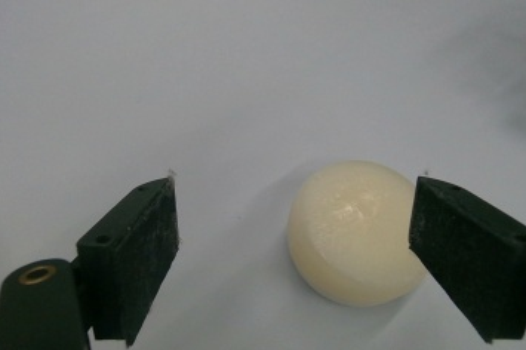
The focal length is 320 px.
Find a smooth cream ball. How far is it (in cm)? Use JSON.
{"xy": [357, 263], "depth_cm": 12.7}
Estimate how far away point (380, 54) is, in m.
0.260
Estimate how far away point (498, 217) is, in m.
0.074
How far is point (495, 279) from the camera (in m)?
0.068
